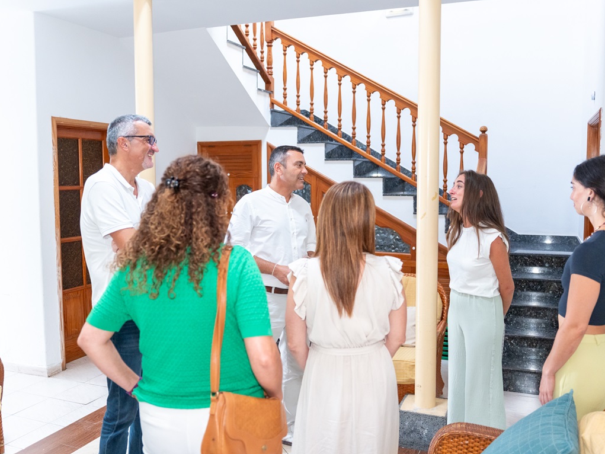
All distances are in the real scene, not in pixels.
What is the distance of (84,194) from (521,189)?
514 centimetres

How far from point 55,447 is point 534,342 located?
342 centimetres

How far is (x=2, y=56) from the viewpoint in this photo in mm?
4137

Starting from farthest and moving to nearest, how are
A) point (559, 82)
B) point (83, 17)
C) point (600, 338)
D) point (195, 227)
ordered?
point (559, 82)
point (83, 17)
point (600, 338)
point (195, 227)

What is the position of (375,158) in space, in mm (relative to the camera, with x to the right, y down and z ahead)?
(772, -724, 5660)

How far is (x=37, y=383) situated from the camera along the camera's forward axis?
407 cm

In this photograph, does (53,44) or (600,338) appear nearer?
(600,338)

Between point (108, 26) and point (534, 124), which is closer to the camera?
point (108, 26)

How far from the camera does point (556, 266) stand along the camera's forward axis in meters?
4.83

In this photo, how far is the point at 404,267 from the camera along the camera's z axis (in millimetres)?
5280

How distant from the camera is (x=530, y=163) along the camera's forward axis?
6092 millimetres

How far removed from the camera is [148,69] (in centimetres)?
353

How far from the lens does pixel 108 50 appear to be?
4.73 m

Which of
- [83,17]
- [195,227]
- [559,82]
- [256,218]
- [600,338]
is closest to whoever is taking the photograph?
[195,227]

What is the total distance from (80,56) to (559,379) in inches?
166

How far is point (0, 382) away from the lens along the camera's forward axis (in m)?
2.96

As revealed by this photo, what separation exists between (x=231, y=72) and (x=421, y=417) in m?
3.63

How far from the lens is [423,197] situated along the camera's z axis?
291cm

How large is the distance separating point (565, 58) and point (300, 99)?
123 inches

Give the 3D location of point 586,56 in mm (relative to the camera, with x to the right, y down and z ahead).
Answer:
(2966, -1783, 5555)

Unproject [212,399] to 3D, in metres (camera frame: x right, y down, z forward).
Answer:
(-0.24, 0.45, 1.40)

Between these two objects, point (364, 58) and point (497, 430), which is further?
point (364, 58)

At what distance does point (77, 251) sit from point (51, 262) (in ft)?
1.48
